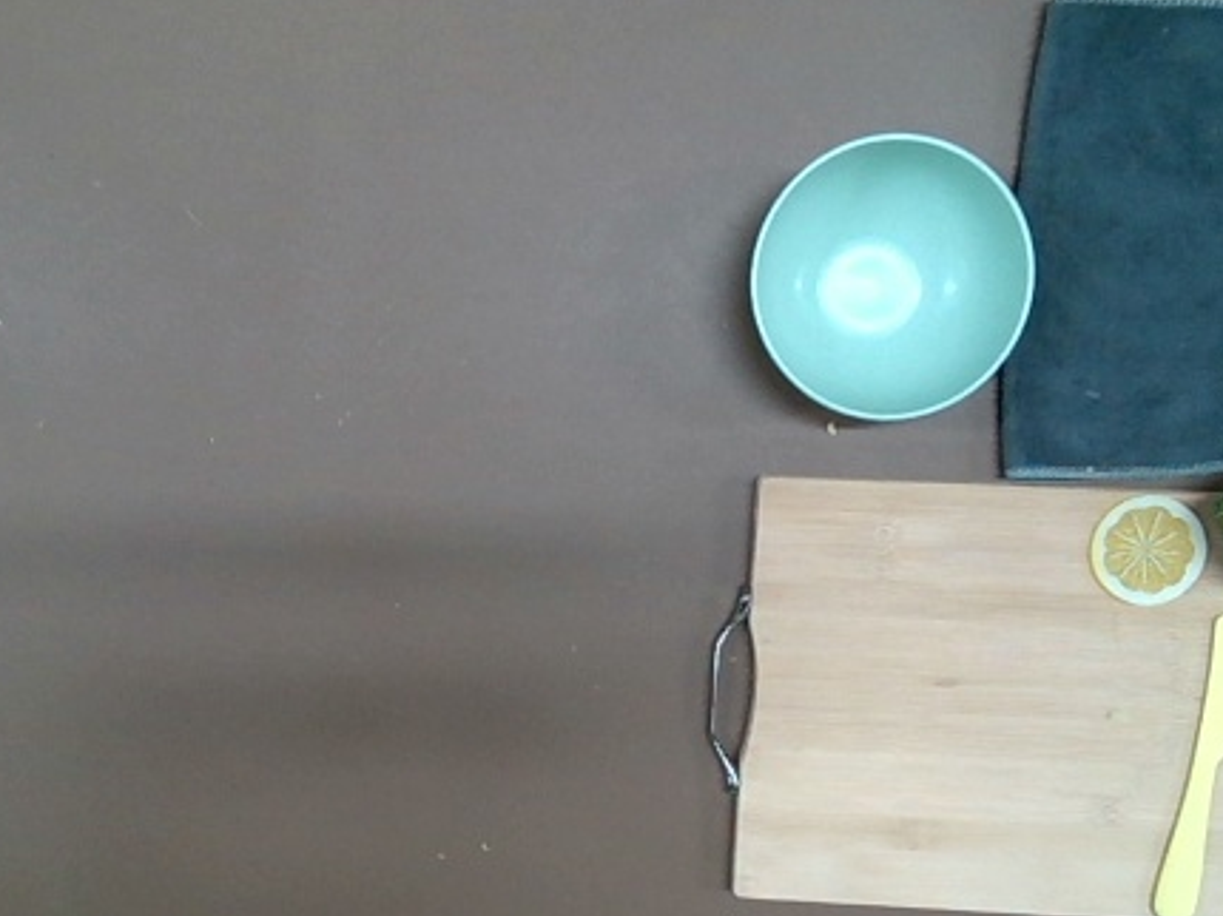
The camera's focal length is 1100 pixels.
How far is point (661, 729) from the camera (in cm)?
61.7
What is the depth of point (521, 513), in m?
0.603
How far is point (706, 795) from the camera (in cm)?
62.0
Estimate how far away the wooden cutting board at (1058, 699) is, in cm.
60.9
